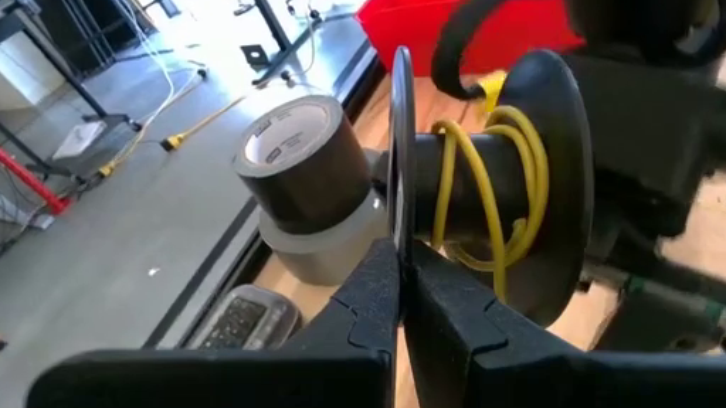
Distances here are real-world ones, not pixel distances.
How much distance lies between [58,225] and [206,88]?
1327 mm

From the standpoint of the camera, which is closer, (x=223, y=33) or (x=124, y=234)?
(x=124, y=234)

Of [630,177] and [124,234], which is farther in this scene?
[124,234]

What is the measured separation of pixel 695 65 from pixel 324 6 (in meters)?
3.630

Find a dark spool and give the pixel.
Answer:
[516,172]

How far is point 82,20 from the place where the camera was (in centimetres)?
366.5

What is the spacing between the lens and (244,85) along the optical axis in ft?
9.983

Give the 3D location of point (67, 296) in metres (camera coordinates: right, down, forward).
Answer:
(-1.331, 0.418, 2.026)

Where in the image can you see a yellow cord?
[491,200]

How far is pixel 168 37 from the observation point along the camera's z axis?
4.001m

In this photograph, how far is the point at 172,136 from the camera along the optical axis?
110.63 inches

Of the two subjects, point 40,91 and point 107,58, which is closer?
point 40,91

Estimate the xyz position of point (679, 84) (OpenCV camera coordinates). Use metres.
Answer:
(0.091, -0.034, 0.132)

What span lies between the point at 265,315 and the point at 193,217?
1871 mm

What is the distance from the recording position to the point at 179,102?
3245 millimetres

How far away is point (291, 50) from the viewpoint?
3071 millimetres

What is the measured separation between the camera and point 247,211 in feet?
6.519

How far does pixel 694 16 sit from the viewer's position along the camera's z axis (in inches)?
6.66

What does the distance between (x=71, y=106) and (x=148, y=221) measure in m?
2.033
